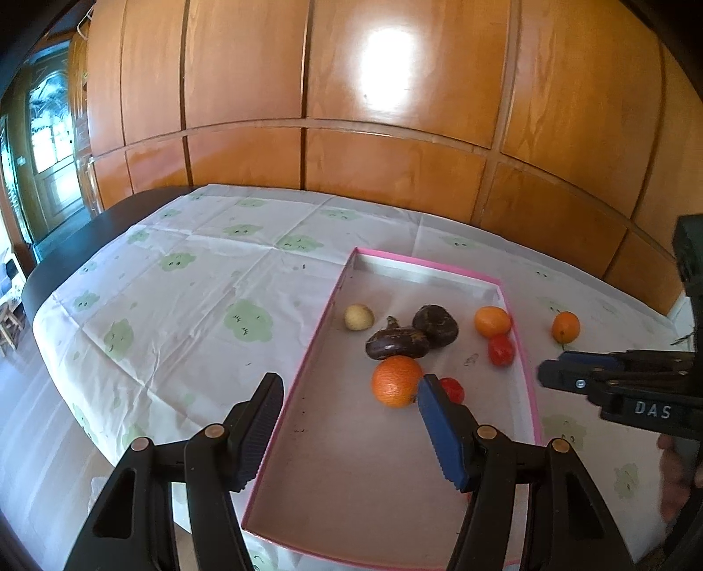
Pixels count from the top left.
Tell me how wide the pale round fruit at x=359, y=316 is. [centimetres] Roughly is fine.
3 cm.
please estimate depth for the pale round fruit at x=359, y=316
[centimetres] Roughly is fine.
25 cm.
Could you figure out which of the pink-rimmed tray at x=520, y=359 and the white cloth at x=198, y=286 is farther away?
The white cloth.
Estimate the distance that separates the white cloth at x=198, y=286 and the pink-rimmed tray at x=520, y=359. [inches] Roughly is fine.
15 in.
